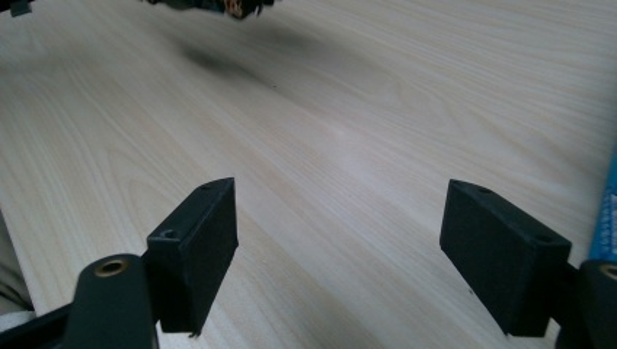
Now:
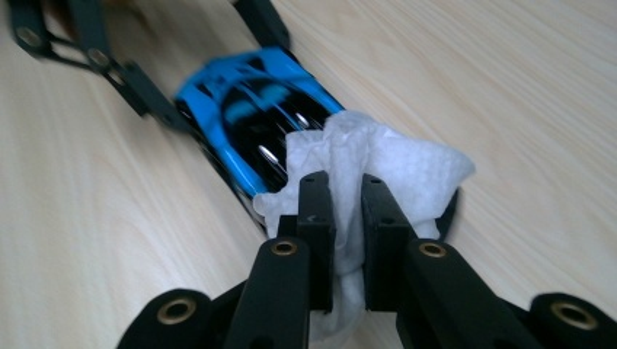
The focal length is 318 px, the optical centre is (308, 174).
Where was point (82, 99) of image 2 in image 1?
[93, 118]
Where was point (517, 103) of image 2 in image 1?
[413, 58]
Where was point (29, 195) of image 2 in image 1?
[65, 181]
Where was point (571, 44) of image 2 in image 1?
[449, 16]
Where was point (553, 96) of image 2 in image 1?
[439, 49]
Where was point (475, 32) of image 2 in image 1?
[378, 22]
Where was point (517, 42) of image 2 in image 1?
[410, 22]
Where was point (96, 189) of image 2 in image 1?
[113, 168]
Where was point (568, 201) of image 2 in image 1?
[455, 107]
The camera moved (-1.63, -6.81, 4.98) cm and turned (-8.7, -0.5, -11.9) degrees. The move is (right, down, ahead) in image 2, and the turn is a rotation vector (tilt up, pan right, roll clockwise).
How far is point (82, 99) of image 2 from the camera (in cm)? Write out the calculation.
Same point in image 1: (93, 118)
Lens distortion: small
With the camera's turn undone = (93, 118) rotated by (8.7, 0.5, 11.9) degrees = (108, 22)
Shift in y = 22 − 99 = -77 px
Pixels from centre = 22 − 174 = -152 px
Depth = (focal length × move down − pixels from centre × move ahead) ÷ shift = (318 × (-6.81) − (-152) × 4.98) ÷ (-77) = (-2165.58 − (-756.96)) ÷ (-77) = -1408.62 ÷ (-77) = 18.3 cm
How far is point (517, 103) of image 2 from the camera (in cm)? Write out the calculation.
Same point in image 1: (413, 58)
Lens distortion: small
With the camera's turn undone = (413, 58) rotated by (8.7, 0.5, 11.9) degrees = (451, 27)
Shift in y = 27 − 103 = -76 px
Pixels from centre = 27 − 174 = -147 px
Depth = (focal length × move down − pixels from centre × move ahead) ÷ shift = (318 × (-6.81) − (-147) × 4.98) ÷ (-76) = (-2165.58 − (-732.06)) ÷ (-76) = -1433.52 ÷ (-76) = 18.9 cm
